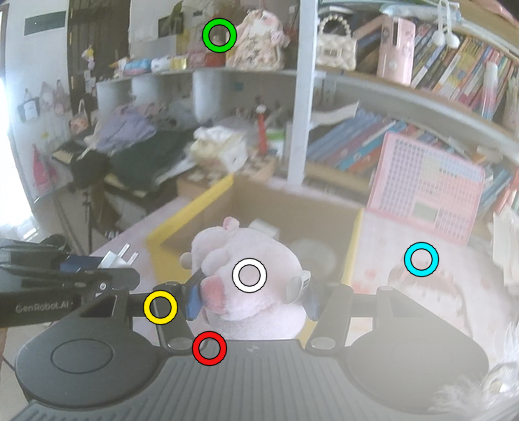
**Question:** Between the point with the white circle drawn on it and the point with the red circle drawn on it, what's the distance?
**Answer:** 59 mm

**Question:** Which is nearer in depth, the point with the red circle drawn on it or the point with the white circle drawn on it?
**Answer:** The point with the red circle drawn on it

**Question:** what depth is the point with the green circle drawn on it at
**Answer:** 634 mm

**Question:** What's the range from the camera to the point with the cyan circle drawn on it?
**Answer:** 428 mm

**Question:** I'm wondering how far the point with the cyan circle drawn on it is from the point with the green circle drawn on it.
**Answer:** 868 mm

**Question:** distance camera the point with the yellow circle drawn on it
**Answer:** 75 mm

